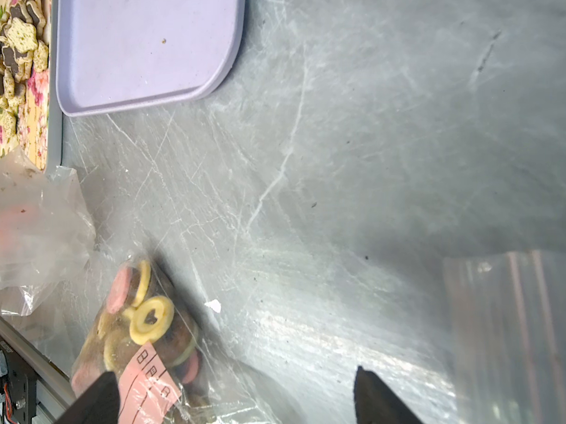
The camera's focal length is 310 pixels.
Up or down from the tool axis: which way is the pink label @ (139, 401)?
down
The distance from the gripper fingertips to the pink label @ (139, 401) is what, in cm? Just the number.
11.5
